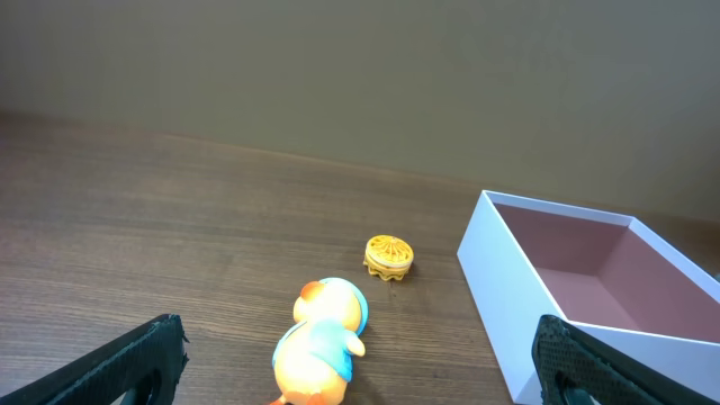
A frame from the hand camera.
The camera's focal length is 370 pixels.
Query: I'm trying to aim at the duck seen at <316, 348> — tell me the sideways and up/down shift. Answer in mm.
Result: left: 27 millimetres, then down: 115 millimetres
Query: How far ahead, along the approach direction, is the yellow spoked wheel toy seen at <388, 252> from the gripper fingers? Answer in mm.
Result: 252 millimetres
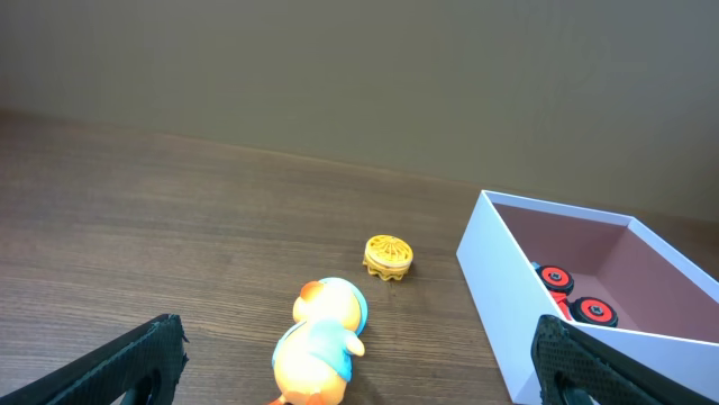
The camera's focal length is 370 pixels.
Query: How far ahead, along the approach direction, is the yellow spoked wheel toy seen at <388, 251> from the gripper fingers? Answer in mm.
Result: 254 millimetres
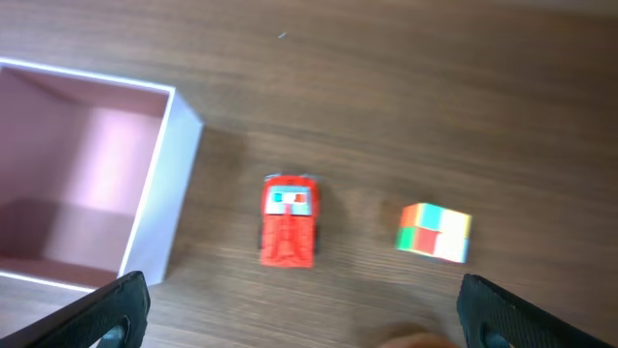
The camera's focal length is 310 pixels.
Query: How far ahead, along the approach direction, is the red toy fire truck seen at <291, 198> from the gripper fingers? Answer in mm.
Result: 189 millimetres
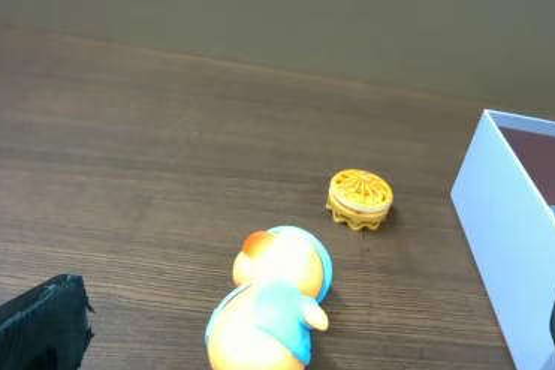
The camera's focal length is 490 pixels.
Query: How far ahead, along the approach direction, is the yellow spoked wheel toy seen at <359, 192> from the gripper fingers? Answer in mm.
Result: 252 millimetres
